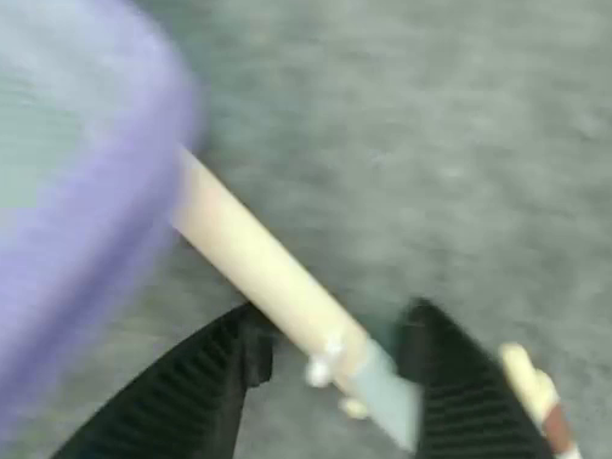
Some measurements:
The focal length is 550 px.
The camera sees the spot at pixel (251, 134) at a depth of 12 centimetres.
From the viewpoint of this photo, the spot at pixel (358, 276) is 13 centimetres away.
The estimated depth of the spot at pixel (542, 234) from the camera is 13 centimetres.
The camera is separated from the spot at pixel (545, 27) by 11 centimetres.
